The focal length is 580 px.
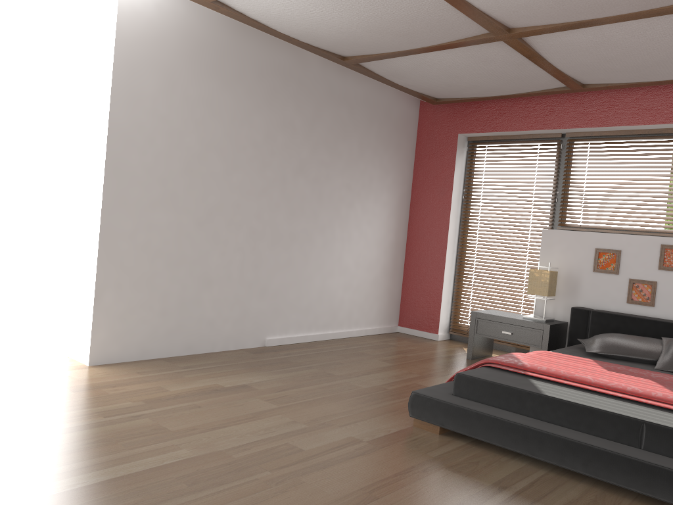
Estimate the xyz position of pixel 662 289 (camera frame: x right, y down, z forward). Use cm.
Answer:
(253, 29, 452)

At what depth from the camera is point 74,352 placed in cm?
384

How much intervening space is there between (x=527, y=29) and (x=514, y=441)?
2.49m

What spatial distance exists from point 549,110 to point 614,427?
3454 mm

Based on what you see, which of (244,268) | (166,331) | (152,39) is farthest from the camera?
(244,268)

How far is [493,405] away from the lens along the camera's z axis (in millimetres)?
2964

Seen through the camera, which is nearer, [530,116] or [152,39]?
[152,39]

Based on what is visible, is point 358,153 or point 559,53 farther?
point 358,153

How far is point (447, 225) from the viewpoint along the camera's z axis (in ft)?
19.4

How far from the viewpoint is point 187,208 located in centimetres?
415

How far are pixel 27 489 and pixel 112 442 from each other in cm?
49

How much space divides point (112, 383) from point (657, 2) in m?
3.66

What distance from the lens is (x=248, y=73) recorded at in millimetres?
4450

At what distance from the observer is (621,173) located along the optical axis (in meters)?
5.07

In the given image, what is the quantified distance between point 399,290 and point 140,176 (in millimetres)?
3209

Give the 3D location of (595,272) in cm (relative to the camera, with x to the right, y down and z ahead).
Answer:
(216, 17, 486)

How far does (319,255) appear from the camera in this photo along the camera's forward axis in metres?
5.23

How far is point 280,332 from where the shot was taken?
195 inches

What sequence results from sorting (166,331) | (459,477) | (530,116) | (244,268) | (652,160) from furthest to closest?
(530,116) → (652,160) → (244,268) → (166,331) → (459,477)

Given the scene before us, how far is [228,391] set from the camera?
344 centimetres

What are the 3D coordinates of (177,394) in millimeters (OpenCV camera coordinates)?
(-893, 801, 3280)

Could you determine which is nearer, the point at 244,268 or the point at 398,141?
the point at 244,268

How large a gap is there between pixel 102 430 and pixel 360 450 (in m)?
1.18
